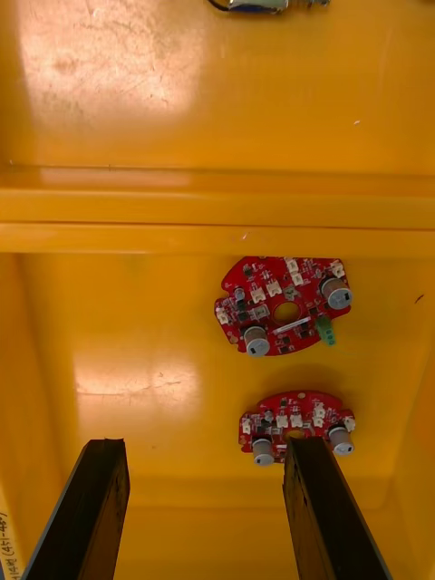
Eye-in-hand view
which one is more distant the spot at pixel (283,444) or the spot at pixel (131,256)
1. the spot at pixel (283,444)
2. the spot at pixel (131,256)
1
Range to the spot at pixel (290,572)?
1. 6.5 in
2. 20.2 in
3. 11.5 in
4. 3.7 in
3
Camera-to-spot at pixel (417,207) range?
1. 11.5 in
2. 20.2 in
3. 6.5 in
3
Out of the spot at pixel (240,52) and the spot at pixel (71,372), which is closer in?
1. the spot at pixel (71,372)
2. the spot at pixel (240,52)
2
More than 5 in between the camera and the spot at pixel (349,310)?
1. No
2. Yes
2
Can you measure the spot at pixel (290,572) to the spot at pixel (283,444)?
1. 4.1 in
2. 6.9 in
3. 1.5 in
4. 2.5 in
1
